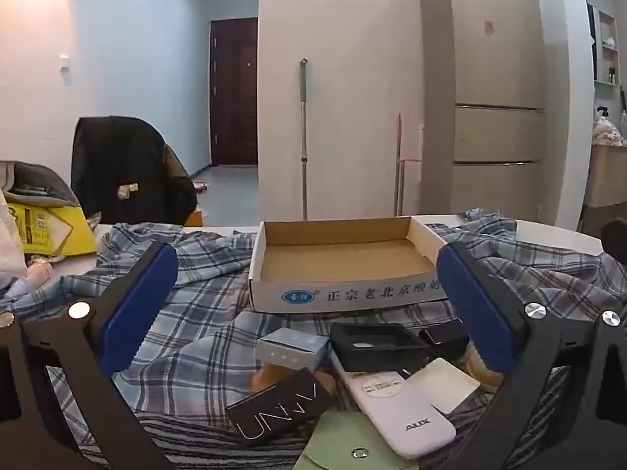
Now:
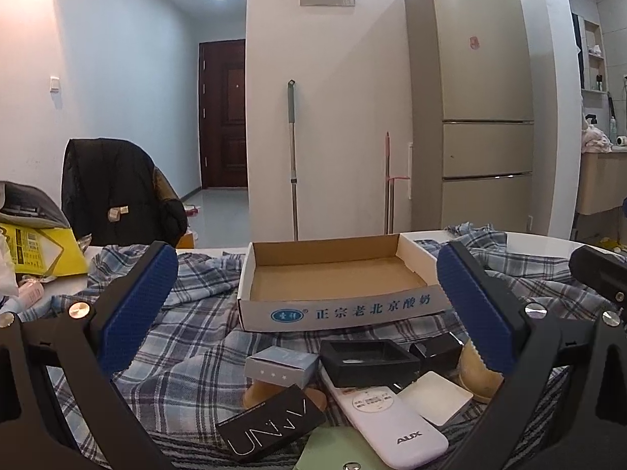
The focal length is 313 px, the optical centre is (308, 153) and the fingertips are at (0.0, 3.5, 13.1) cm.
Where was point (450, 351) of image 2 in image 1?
[458, 339]
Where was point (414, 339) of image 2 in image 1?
[423, 324]
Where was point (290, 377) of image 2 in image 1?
[300, 360]
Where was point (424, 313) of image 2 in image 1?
[434, 298]
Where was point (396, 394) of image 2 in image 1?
[405, 380]
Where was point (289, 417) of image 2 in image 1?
[299, 401]
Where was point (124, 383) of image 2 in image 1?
[133, 365]
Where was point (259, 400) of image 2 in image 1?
[269, 383]
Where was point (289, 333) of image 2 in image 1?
[300, 314]
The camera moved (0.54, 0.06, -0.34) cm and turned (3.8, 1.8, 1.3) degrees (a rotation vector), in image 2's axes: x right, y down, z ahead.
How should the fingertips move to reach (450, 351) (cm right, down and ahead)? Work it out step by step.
Match in image 1: (458, 339)
Lens distortion: too large to triangulate
Estimated depth ≈ 21.2 cm
Right of the camera ≈ 12.4 cm
Down from the camera ≈ 17.4 cm
From the fingertips = (right, down, depth) - fingertips = (12.4, 17.4, 21.2) - (0.0, 3.5, 13.1) = (12.4, 13.9, 8.1) cm
If I closed now, would that point be between the fingertips? no
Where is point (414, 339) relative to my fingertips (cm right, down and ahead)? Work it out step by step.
Match in image 1: (423, 324)
Lens distortion: too large to triangulate
Estimated depth ≈ 27.3 cm
Right of the camera ≈ 11.1 cm
Down from the camera ≈ 19.6 cm
From the fingertips = (right, down, depth) - fingertips = (11.1, 19.6, 27.3) - (0.0, 3.5, 13.1) = (11.1, 16.1, 14.2) cm
If I closed now, would that point be between the fingertips? no
